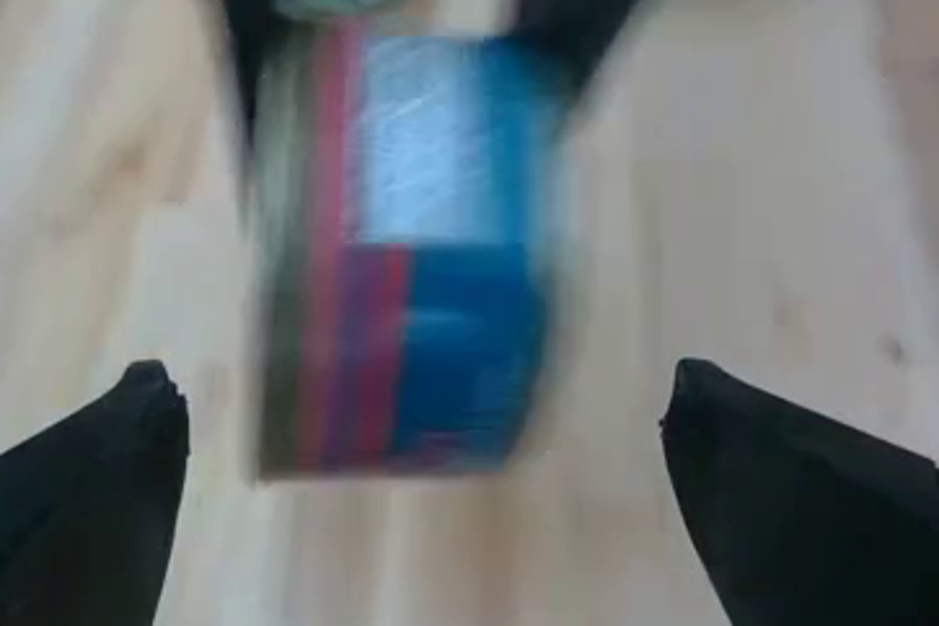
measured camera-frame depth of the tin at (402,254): 12cm
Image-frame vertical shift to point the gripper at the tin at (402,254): up
